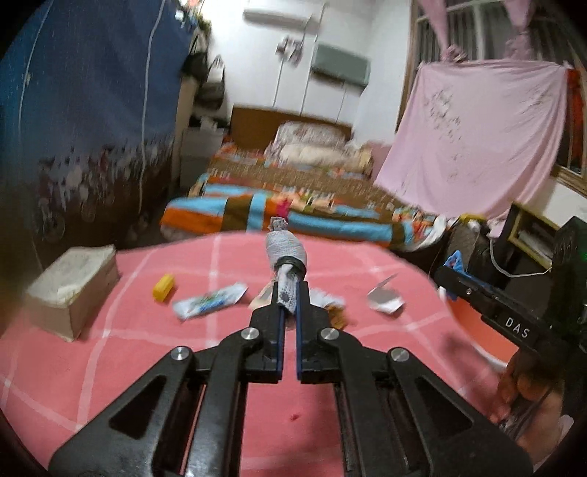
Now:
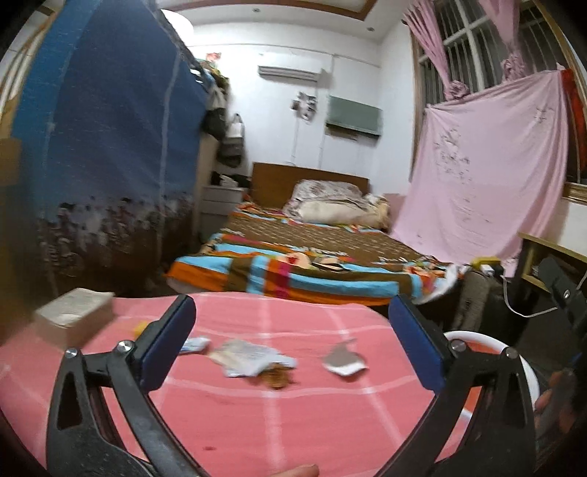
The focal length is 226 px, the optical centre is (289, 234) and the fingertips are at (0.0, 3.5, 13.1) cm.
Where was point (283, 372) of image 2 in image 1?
[339, 313]
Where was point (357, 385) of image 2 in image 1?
[401, 322]
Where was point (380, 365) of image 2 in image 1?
[415, 302]
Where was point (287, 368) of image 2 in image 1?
[340, 308]
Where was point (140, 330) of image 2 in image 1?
[163, 288]
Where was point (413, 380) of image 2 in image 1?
[445, 316]
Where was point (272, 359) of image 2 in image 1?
[325, 301]
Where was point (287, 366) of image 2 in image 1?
[340, 306]
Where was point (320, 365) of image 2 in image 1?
[365, 303]
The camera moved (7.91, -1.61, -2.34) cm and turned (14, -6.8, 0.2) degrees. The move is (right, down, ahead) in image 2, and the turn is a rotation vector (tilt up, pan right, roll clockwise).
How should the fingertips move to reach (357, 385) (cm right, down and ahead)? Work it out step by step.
Same point in image 1: (401, 322)
Lens distortion: too large to triangulate
Depth ≈ 19.6 cm
Right of the camera ≈ 7.3 cm
Down from the camera ≈ 16.3 cm
From the fingertips = (right, down, depth) - fingertips = (7.3, 16.3, 19.6) - (0.0, 3.5, 13.1) = (7.3, 12.8, 6.5) cm
If I closed now, would that point be between the fingertips? no
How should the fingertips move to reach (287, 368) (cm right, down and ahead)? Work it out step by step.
Same point in image 1: (340, 308)
Lens distortion: large, but it has little effect on this depth
With the camera's turn undone = (340, 308) rotated by (-14, 6.8, -0.2) degrees = (378, 380)
Parallax in x = 378 - 287 = 91 px
Pixels from centre = 378 - 289 = 89 px
Depth = (focal length * move right - pixels from centre * move ahead) / parallax = (226 * 7.91 - 89 * (-2.34)) / 91 = (1787.66 - (-208.26)) / 91 = 1995.92 / 91 = 21.9 cm
Right of the camera ≈ -0.3 cm
Down from the camera ≈ 14.8 cm
From the fingertips = (right, down, depth) - fingertips = (-0.3, 14.8, 21.9) - (0.0, 3.5, 13.1) = (-0.3, 11.3, 8.8) cm
If I closed now, would that point be between the fingertips? no
